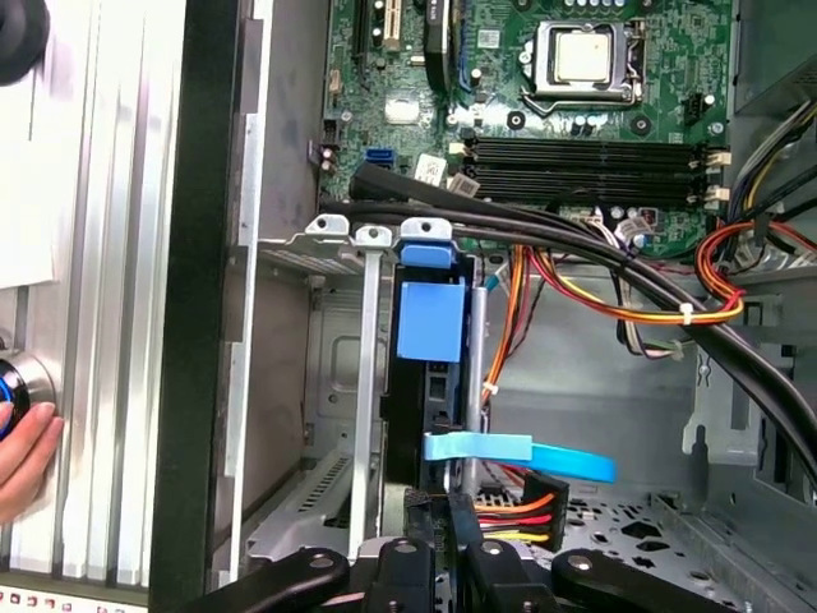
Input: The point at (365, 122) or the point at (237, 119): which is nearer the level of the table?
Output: It's the point at (365, 122).
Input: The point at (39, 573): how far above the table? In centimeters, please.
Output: It's 0 centimeters up.
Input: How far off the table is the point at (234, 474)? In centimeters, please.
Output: It's 17 centimeters up.
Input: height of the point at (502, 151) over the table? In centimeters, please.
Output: It's 2 centimeters up.
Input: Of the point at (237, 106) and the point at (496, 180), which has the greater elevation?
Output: The point at (237, 106) is higher.
